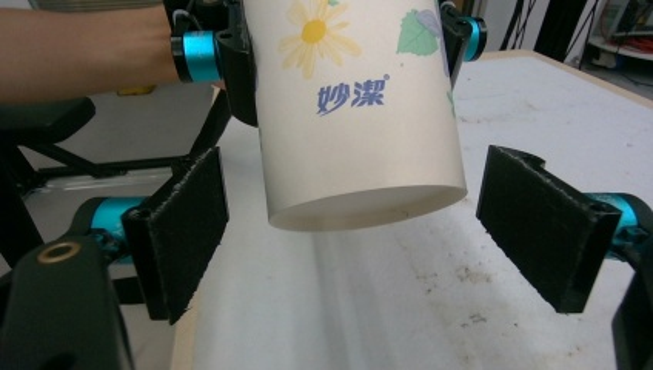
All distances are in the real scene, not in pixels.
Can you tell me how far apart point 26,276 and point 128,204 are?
0.089ft

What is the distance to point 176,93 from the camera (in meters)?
2.056

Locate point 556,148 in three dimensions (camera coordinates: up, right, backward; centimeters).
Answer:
(3.6, 23.2, -33.4)

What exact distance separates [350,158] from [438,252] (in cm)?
18.6

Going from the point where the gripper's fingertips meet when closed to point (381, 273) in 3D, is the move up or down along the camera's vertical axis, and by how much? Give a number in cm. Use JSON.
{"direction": "down", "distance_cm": 5.3}

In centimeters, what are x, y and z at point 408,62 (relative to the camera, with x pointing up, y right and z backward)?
(2.8, 1.9, -7.6)

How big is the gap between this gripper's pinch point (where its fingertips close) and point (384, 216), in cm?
1.7

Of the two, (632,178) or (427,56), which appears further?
(632,178)

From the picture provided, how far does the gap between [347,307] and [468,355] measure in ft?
0.232

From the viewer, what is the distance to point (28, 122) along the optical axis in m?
0.344

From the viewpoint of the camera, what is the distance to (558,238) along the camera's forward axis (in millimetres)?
74

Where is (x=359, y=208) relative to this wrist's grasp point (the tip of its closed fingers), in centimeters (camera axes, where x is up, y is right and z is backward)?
(0.0, 0.0, 2.6)

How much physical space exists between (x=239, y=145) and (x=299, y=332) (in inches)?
8.87

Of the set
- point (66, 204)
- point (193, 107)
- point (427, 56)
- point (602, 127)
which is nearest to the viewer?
point (427, 56)

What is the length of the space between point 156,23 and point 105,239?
0.222 m

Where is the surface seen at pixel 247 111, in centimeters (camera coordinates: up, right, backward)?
(2.4, -2.6, -11.2)

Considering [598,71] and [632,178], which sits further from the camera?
[598,71]

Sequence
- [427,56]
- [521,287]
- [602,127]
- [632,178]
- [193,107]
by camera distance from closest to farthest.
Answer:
[427,56], [521,287], [632,178], [602,127], [193,107]

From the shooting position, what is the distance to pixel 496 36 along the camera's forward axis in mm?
1755

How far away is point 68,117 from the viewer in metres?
0.357

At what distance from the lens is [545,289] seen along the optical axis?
7.8cm

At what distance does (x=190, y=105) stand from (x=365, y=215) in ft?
6.625

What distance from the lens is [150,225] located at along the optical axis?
66mm

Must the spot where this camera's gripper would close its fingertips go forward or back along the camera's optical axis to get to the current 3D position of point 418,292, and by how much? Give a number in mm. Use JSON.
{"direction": "forward", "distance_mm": 99}

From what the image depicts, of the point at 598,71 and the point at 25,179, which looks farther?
the point at 598,71

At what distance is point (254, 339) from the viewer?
190 mm

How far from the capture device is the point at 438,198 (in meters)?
0.086
